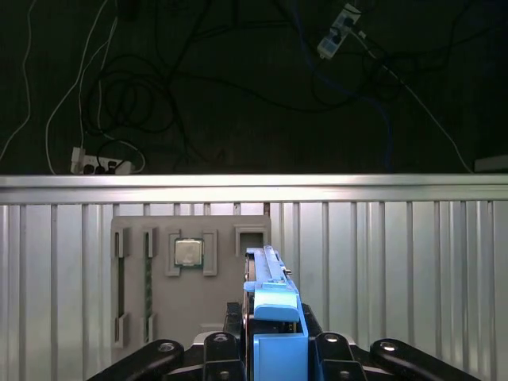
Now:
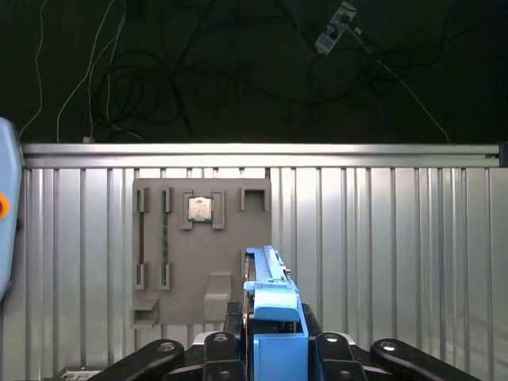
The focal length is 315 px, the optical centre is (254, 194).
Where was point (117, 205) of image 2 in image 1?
[93, 247]
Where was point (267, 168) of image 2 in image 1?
[266, 203]
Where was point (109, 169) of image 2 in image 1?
[84, 205]
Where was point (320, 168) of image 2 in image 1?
[327, 203]
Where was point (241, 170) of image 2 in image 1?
[236, 205]
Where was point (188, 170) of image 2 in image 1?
[175, 205]
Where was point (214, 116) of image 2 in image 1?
[211, 124]
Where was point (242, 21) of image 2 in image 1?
[240, 25]
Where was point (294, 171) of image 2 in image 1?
[298, 205]
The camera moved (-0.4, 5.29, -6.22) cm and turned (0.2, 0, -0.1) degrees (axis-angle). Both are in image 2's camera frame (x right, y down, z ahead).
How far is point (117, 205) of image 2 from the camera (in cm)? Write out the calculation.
In image 1: (93, 247)
Lens distortion: small
With the camera's turn undone = (93, 247) rotated by (-0.2, 0, 0.1) degrees = (93, 248)
Disparity in y = 248 − 205 = 43 px
Pixels from centre = 248 − 194 = 54 px
Depth = (focal length × move down − pixels from centre × move ahead) ÷ disparity = (315 × 5.29 − 54 × (-6.22)) ÷ 43 = (1666.35 − (-335.88)) ÷ 43 = 2002.23 ÷ 43 = 46.6 cm
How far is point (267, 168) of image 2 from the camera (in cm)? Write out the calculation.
In image 1: (266, 203)
Lens distortion: small
With the camera's turn undone = (266, 203) rotated by (-0.2, 0, 0.1) degrees = (266, 204)
Disparity in y = 204 − 168 = 36 px
Pixels from centre = 204 − 194 = 10 px
Depth = (focal length × move down − pixels from centre × move ahead) ÷ disparity = (315 × 5.29 − 10 × (-6.22)) ÷ 36 = (1666.35 − (-62.2)) ÷ 36 = 1728.55 ÷ 36 = 48.0 cm
